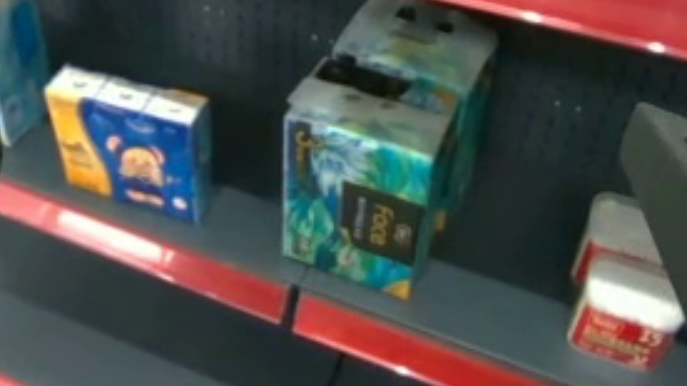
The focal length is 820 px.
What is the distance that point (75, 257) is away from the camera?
1248 mm

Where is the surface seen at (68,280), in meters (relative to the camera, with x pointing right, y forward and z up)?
(-0.424, 1.218, -0.135)

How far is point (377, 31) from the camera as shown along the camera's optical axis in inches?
30.27

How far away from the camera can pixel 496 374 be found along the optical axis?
757mm

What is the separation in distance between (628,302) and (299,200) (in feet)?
0.978

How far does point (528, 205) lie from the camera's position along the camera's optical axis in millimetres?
897

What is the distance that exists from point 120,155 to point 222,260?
14.7 cm

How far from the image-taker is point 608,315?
0.740 meters

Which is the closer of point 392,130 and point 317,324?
point 392,130

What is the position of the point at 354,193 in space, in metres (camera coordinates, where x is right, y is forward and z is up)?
(0.008, 0.719, 0.000)

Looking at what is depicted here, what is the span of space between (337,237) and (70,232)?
0.979ft

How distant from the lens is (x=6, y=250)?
1.249m

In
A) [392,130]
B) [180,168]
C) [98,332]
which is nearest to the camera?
[392,130]

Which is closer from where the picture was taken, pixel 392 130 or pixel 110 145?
pixel 392 130

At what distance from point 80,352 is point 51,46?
1.422ft

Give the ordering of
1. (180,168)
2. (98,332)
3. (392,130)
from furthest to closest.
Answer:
(98,332) → (180,168) → (392,130)

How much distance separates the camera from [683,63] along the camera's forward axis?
80.0 centimetres

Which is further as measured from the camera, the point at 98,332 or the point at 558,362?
the point at 98,332

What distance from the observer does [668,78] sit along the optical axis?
2.656 feet

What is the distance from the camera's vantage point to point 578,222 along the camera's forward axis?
0.885 metres

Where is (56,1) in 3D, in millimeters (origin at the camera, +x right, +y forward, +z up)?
(-369, 1003, 245)

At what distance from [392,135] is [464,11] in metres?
0.191

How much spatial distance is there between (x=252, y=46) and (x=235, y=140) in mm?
113
